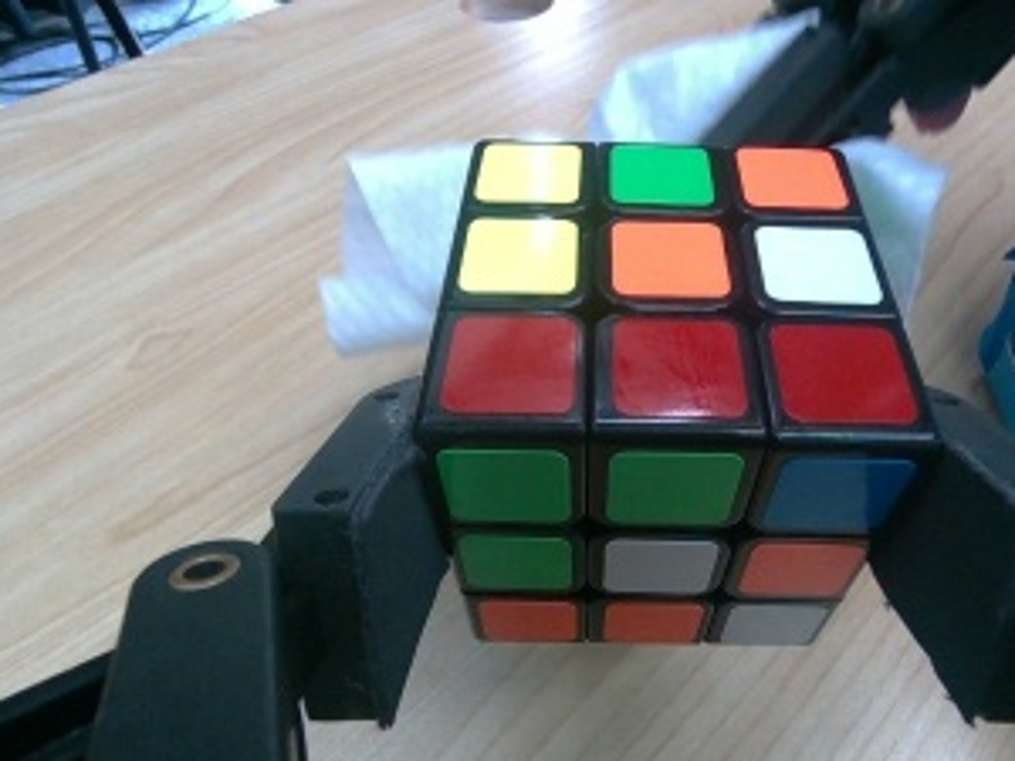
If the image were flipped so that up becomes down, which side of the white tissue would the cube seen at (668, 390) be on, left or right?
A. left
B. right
B

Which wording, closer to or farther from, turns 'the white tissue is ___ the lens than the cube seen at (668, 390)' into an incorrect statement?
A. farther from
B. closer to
B

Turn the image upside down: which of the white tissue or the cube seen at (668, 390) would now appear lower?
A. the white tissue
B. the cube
A

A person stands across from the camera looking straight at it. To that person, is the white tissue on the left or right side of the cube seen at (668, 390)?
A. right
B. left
A

